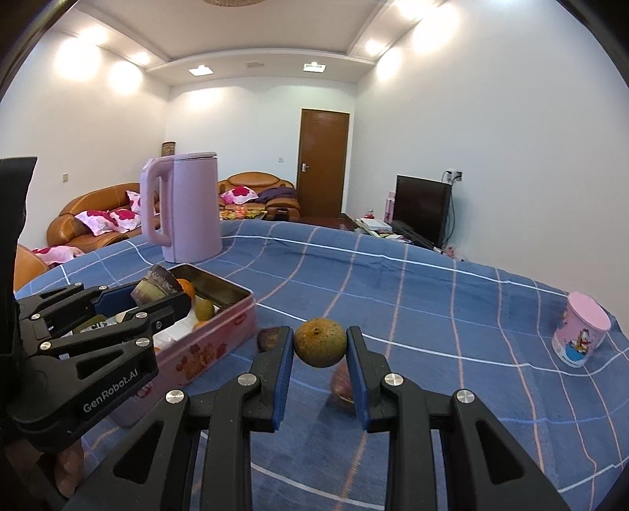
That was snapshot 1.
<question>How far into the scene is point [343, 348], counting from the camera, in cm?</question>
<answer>10.8 centimeters.</answer>
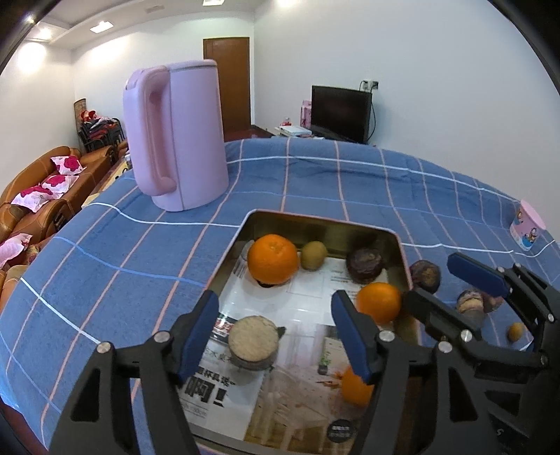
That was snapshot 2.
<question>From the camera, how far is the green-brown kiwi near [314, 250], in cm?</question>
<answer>20.0 centimeters.</answer>
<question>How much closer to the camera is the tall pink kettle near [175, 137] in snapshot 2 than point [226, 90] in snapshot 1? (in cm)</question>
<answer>303.5 centimeters.</answer>
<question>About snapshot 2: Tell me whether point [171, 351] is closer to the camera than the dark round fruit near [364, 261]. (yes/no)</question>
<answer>Yes.</answer>
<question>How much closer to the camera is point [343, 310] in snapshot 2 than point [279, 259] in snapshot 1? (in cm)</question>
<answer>35.2 centimeters.</answer>
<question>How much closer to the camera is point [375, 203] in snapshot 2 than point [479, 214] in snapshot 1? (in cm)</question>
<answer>91.6 centimeters.</answer>
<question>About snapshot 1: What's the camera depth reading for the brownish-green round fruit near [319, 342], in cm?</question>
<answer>10.6 centimeters.</answer>
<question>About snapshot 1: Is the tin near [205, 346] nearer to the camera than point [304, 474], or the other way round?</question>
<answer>Point [304, 474].</answer>
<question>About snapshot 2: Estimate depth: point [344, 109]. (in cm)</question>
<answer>143.7 centimeters.</answer>
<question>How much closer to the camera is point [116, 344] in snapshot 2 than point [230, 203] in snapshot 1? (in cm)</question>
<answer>310.7 centimeters.</answer>
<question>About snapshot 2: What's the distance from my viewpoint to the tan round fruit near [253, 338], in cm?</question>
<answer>12.6 centimeters.</answer>
